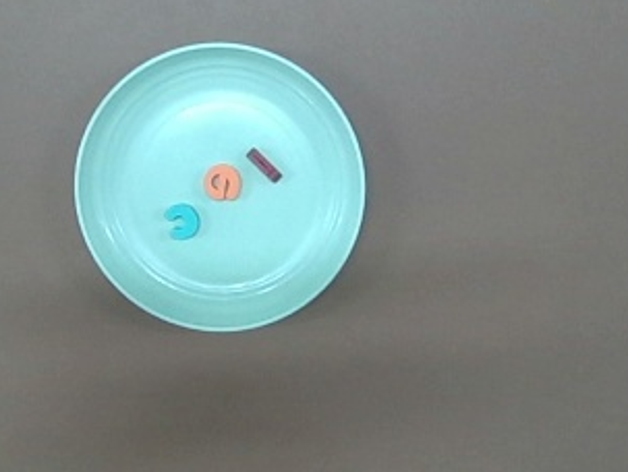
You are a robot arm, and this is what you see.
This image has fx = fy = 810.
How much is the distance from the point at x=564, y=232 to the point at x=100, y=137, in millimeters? approximately 337 mm
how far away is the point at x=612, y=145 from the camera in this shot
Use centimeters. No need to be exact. approximately 58 cm
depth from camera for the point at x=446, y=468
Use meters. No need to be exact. approximately 0.62 m
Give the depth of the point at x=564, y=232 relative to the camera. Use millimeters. approximately 593 mm
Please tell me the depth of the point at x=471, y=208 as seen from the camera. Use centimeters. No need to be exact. approximately 58 cm
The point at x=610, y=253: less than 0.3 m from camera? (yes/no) no
